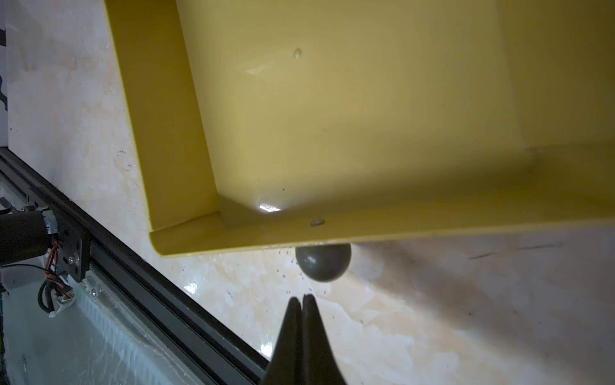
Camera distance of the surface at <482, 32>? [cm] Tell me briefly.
Roughly 9.8 centimeters from the viewpoint.
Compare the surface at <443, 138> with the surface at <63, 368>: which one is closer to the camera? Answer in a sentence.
The surface at <443, 138> is nearer the lens.
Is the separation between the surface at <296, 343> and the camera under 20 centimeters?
yes
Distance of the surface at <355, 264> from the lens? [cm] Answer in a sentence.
The depth is 13.6 centimeters.
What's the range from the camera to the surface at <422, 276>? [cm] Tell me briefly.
Depth: 12.0 centimeters.
